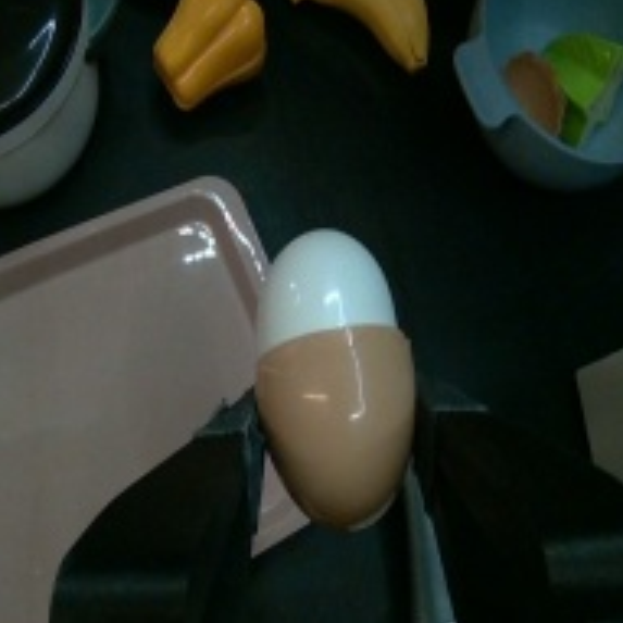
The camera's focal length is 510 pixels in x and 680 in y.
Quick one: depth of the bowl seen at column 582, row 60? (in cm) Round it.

33

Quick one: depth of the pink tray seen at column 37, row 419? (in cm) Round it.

26

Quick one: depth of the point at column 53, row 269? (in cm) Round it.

28

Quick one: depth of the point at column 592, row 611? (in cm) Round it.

7

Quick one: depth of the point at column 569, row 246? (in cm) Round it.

34

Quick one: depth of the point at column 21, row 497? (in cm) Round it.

25

